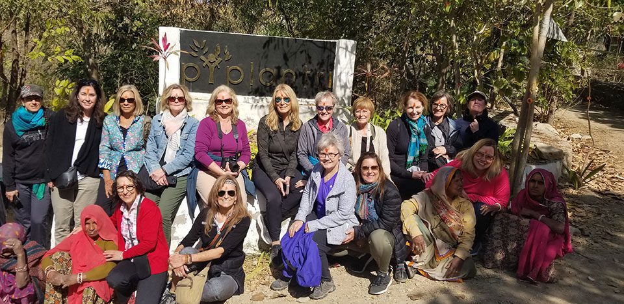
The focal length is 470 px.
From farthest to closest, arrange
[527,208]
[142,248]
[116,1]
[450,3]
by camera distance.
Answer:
[116,1] > [450,3] > [527,208] > [142,248]

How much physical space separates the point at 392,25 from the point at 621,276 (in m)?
5.18

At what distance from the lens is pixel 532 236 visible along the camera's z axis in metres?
4.08

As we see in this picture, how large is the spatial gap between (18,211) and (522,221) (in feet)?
14.7

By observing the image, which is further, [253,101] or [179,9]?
[179,9]

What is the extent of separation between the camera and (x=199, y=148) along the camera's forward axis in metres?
4.26

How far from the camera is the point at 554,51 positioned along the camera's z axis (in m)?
6.90

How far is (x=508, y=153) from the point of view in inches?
250

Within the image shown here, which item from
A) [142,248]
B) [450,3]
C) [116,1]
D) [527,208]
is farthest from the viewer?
[116,1]

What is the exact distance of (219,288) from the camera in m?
3.62

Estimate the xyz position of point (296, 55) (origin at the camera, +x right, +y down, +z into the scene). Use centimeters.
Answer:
(-22, -136, 658)

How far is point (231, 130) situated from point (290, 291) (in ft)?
5.13

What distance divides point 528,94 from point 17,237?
4639 mm

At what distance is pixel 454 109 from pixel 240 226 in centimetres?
508

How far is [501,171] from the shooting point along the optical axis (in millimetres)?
4328

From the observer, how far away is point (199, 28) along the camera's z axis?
415 inches

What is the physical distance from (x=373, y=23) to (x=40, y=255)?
6.34 m

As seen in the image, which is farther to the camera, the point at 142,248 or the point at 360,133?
the point at 360,133

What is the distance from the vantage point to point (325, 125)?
4.53 metres

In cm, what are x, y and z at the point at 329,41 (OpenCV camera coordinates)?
(26, -158, 666)

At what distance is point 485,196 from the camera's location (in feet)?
14.3

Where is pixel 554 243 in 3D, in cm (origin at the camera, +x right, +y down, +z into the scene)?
(210, 79, 405)

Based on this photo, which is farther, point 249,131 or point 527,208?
point 249,131
